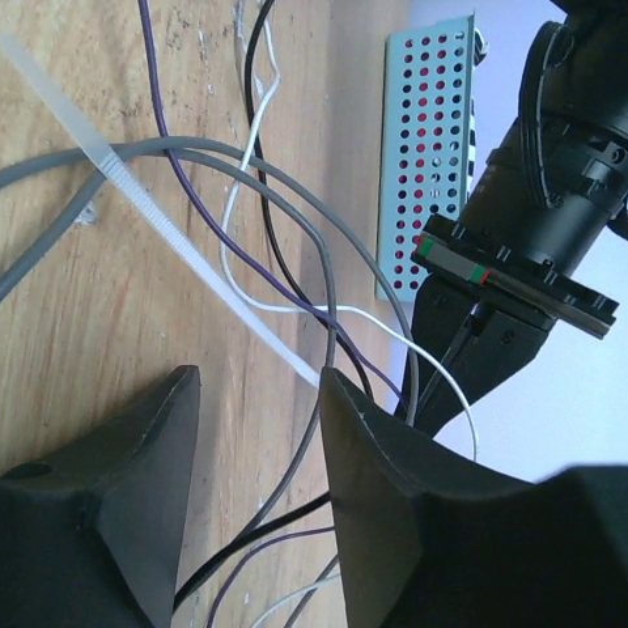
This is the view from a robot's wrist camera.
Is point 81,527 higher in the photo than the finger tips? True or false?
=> False.
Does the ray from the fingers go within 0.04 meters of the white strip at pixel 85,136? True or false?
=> False.
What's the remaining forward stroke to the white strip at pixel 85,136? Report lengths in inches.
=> 0.8
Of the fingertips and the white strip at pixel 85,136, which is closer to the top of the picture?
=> The white strip at pixel 85,136.
